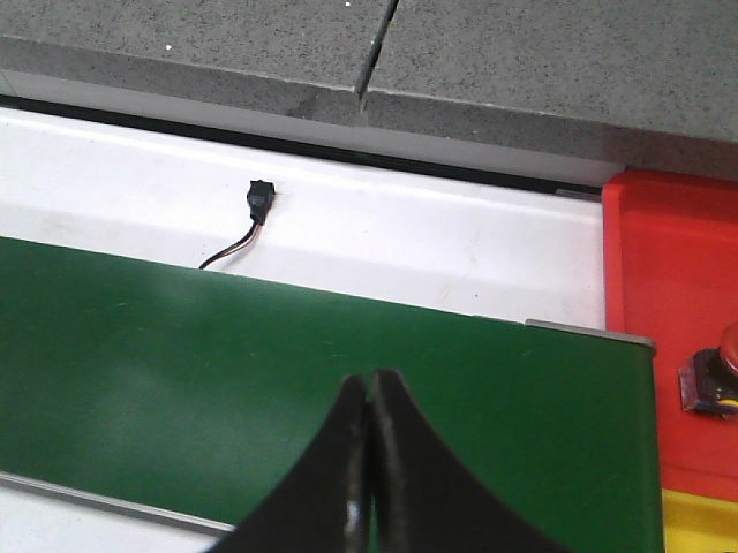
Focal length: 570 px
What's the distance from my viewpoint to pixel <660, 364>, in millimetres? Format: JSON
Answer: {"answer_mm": 413}
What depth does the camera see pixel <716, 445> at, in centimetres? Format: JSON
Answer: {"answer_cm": 38.2}
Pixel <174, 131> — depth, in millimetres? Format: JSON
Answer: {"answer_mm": 558}
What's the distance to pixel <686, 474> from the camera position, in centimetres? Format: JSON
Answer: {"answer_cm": 34.7}
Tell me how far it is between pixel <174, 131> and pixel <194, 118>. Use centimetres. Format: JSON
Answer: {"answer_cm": 3.2}
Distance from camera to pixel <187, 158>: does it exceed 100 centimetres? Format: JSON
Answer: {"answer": false}
